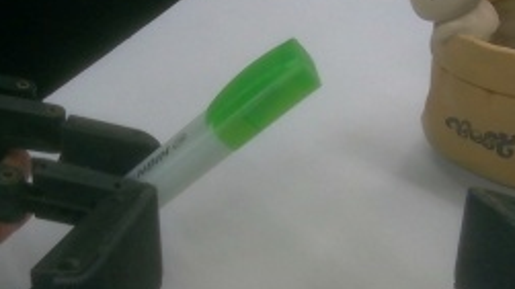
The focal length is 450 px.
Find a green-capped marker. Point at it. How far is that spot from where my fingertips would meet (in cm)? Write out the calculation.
Where the fingertips would meet: at (303, 208), depth ~ 11.2 cm
Green-capped marker: at (275, 83), depth ~ 14.9 cm
Ahead = object depth - fingertip depth = 14.9 - 11.2 = 3.7 cm
Right of the fingertips ~ -0.6 cm
Down from the fingertips ~ -4.0 cm
Straight-line distance = sqrt(ahead**2 + right**2 + down**2) = sqrt(3.7**2 + (-0.6)**2 + (-4.0)**2) = 5.5 cm
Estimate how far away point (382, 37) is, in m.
0.321
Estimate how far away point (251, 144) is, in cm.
29.2
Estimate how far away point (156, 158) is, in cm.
17.7
